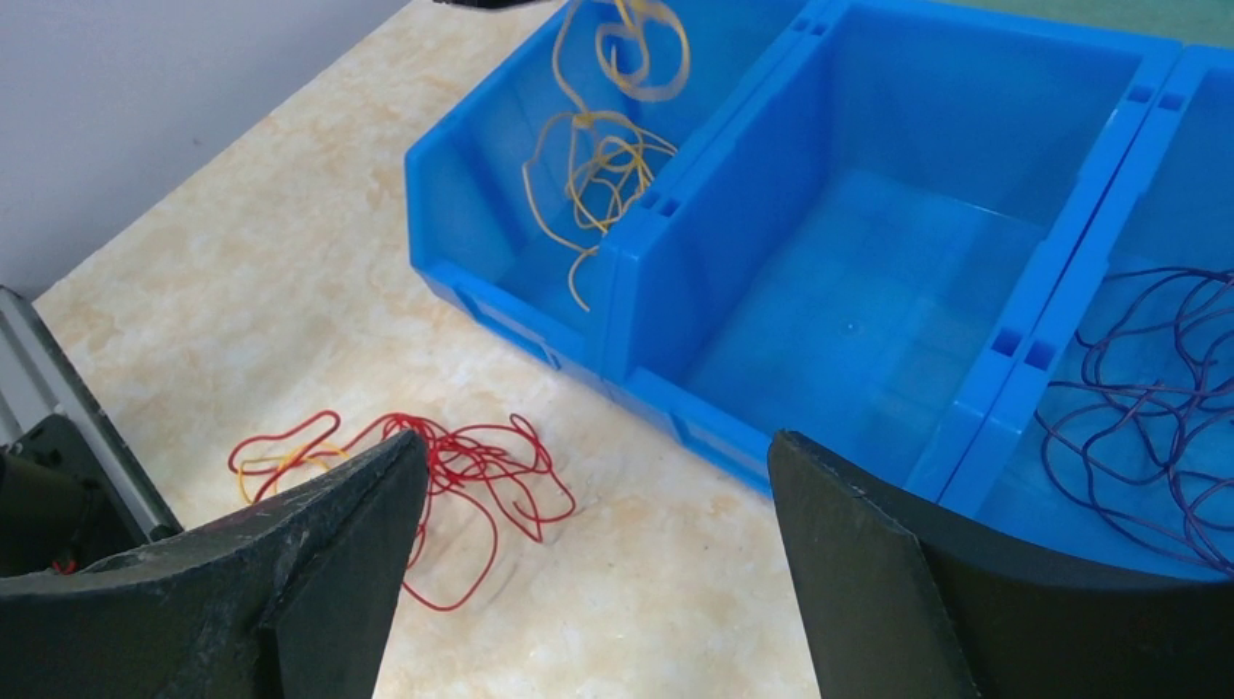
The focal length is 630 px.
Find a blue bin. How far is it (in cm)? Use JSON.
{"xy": [833, 287], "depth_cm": 36.7}
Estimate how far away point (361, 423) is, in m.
0.40
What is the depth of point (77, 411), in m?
0.46
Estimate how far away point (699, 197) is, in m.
0.28
